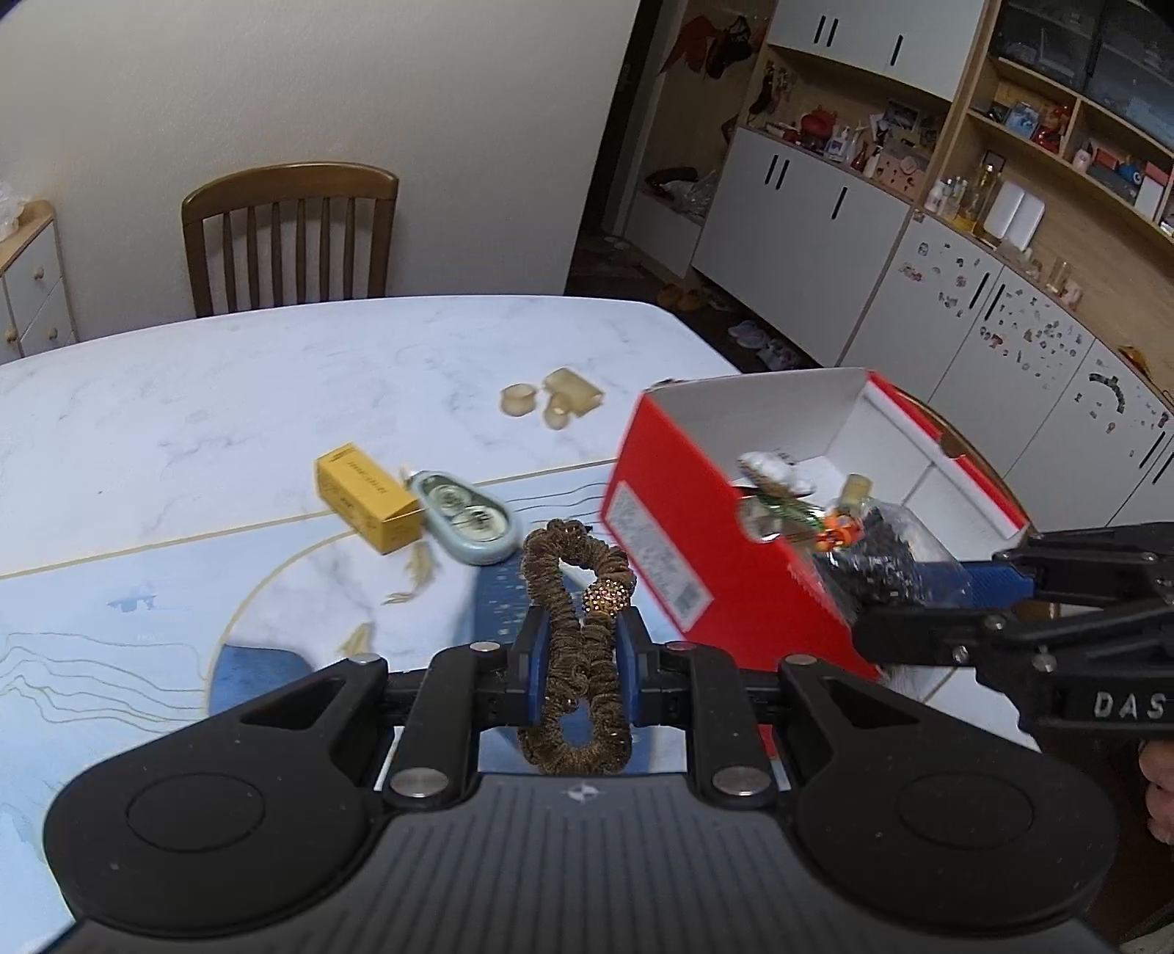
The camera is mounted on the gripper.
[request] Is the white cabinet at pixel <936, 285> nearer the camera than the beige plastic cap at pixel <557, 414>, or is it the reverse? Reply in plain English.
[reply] Closer: the beige plastic cap
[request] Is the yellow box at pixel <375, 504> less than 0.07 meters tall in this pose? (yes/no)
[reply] yes
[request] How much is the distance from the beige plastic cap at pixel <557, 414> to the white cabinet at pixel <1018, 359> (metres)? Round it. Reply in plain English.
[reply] Just about 1.77 meters.
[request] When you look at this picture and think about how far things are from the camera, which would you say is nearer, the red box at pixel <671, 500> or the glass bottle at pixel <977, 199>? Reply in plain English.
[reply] That's the red box.
